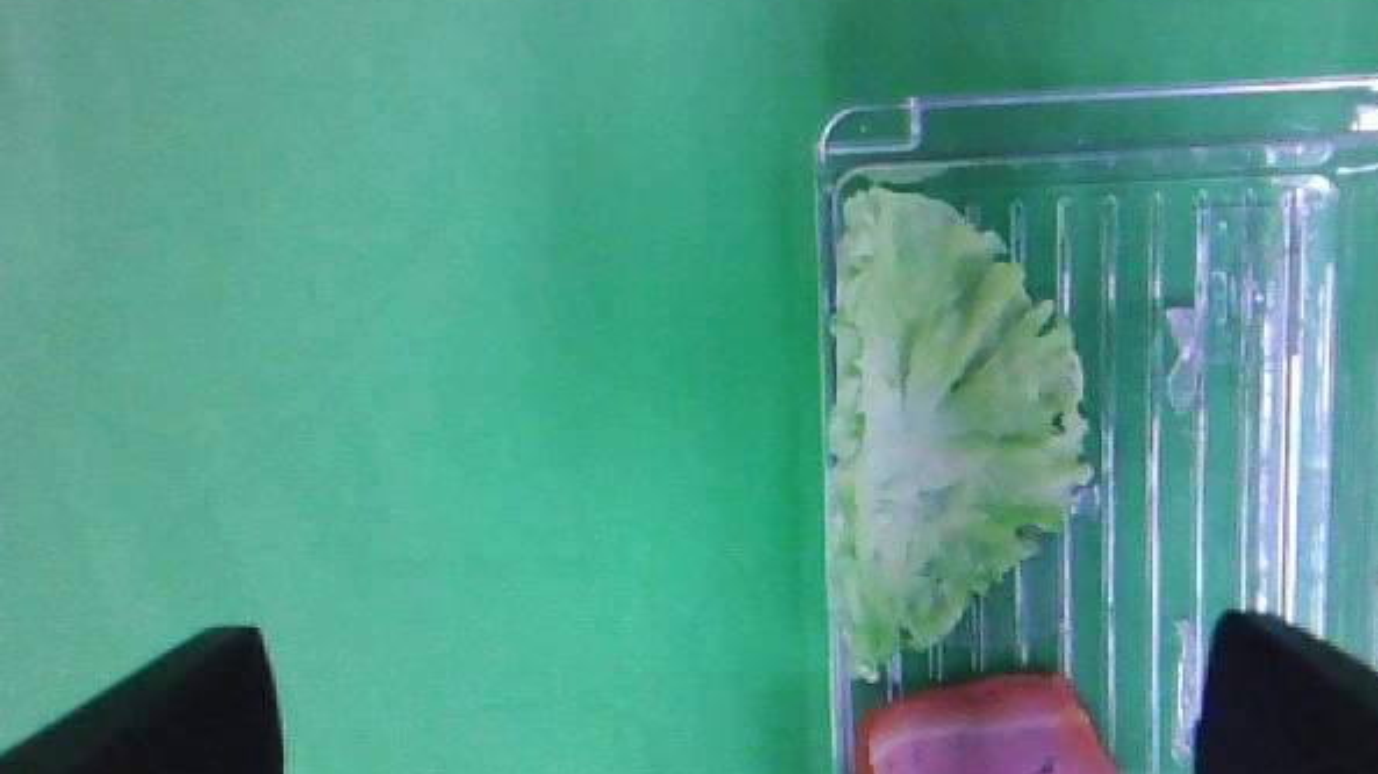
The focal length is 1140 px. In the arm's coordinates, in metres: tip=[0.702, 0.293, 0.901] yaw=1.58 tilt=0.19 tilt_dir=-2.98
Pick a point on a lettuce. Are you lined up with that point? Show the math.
Lettuce: at (958, 426)
Going straight down, the gripper lands at: (746, 404)
Gap right in the image: about 0.053 m
Gap up in the image: about -0.003 m
Image right, in the arm's axes = (cos(yaw), sin(yaw)) = (cos(1.58), sin(1.58)) = (-0.009, 1.000)
Image up, in the arm's axes = (-sin(yaw), cos(yaw)) = (-1.000, -0.009)
Move = gap right * image right + gap up * image up = 0.053 * (-0.009, 1.000) + (-0.003) * (-1.000, -0.009) = (0.003, 0.053) m
Target = tip + move = (0.702, 0.293) + (0.003, 0.053) = (0.705, 0.346) m
Distance to move = sqrt(0.003^2 + 0.053^2) = 0.053 m
Lined up (within 0.02 m)? 0.053 >= 0.02, so no
